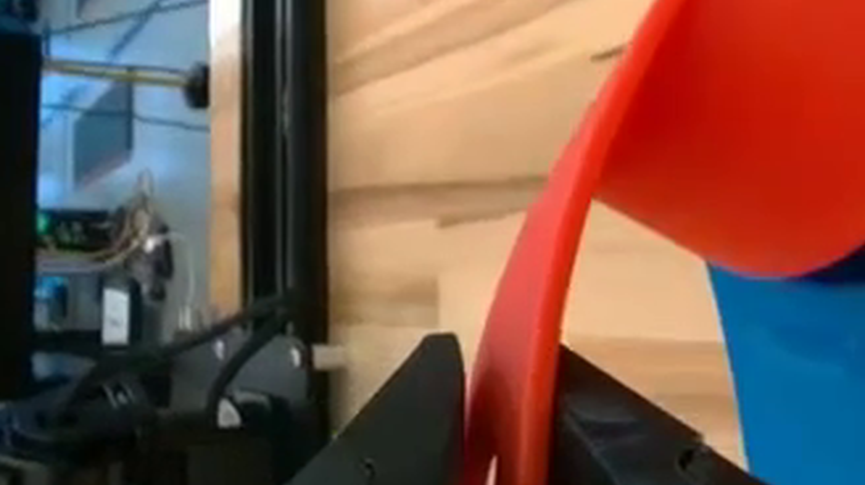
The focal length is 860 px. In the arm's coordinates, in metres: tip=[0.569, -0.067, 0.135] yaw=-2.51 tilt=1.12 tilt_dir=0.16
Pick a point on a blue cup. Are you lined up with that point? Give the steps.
Blue cup: at (818, 401)
Where the gripper would land if lowered vertically: (840, 344)
Error right in the image ≈ -0.005 m
Error up in the image ≈ -0.010 m
Image right, in the arm's axes = (cos(yaw), sin(yaw)) = (cos(-2.51), sin(-2.51)) = (-0.807, -0.590)
Image up, in the arm's axes = (-sin(yaw), cos(yaw)) = (0.590, -0.807)
Move = error right * image right + error up * image up = -0.005 * (-0.807, -0.590) + (-0.010) * (0.590, -0.807) = (-0.002, 0.011) m
Target = tip + move = (0.569, -0.067) + (-0.002, 0.011) = (0.567, -0.056) m
Distance to move = sqrt((-0.002)^2 + 0.011^2) = 0.011 m
Lined up (within 0.02 m)? 0.011 < 0.02, so yes
